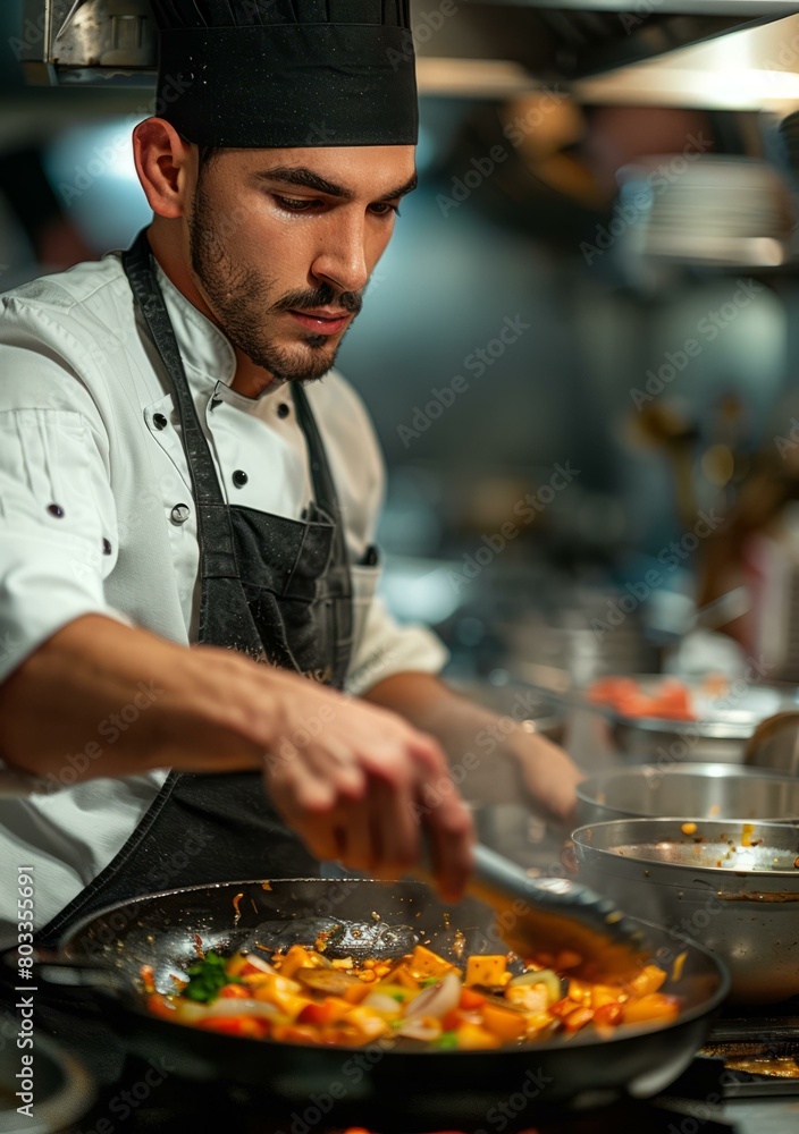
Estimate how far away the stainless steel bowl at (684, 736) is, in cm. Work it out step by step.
Edge pixels: (587, 698), (798, 702)
Physical size: about 31.0 cm
Size in the image = sqrt((798 - 587)^2 + (702 - 698)^2) = 211 px
Focal length: about 1230 px
Depth = focal length * physical size / size in the image = 1230 * 31.0 / 211 = 180.7 cm
